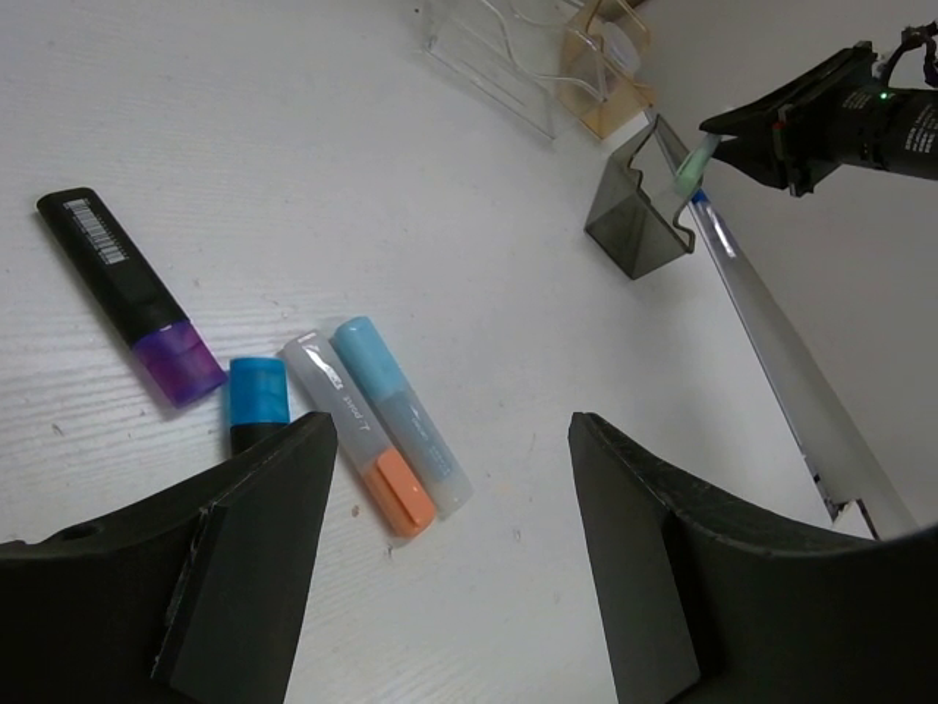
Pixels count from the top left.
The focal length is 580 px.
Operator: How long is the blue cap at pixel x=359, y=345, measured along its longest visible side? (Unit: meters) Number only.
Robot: 0.045
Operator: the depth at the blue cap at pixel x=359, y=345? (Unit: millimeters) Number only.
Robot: 306
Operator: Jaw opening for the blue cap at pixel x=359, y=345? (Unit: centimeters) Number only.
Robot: 2.5
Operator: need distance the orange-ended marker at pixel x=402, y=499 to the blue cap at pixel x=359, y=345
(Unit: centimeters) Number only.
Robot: 8.3
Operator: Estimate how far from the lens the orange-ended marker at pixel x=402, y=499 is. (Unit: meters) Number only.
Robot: 0.290
